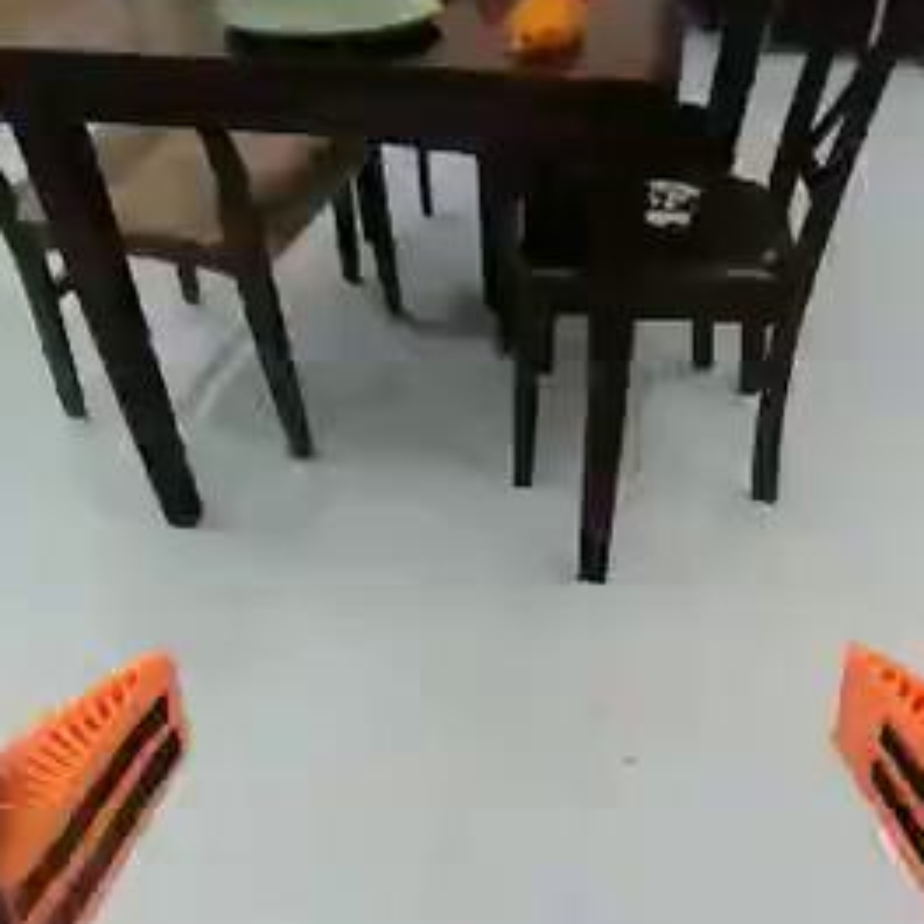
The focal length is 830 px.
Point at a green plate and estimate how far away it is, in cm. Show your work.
Location: (292, 8)
Edges: (218, 12), (439, 12)
Apparent size = 439 − 218 = 221 px
Actual size ≈ 24.3 cm
Depth = focal length × actual size ÷ apparent size = 830 × 24.3 ÷ 221 = 91.3 cm
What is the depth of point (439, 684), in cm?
113.4
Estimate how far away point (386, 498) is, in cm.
140.3
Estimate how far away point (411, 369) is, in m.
1.698
